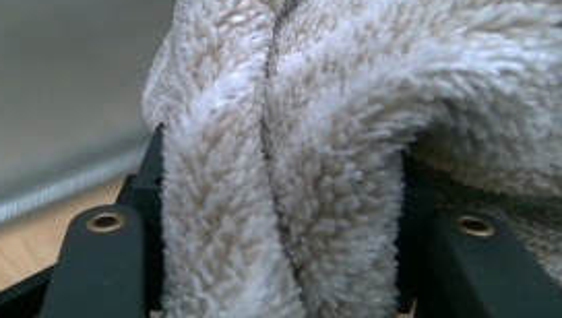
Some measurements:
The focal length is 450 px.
**Question:** Looking at this photo, is the surface at (267, 96) or the surface at (131, 38) farther from where the picture was taken?
(A) the surface at (267, 96) (B) the surface at (131, 38)
**Answer:** (B) the surface at (131, 38)

**Question:** Looking at this photo, is the surface at (300, 224) or the surface at (46, 46) farther from where the picture was taken?
(A) the surface at (46, 46) (B) the surface at (300, 224)
**Answer:** (A) the surface at (46, 46)

**Question:** What's the z-distance of the bunched off-white terry cloth at (428, 65) from the camera?
(A) 0.066 meters (B) 0.106 meters
**Answer:** (A) 0.066 meters

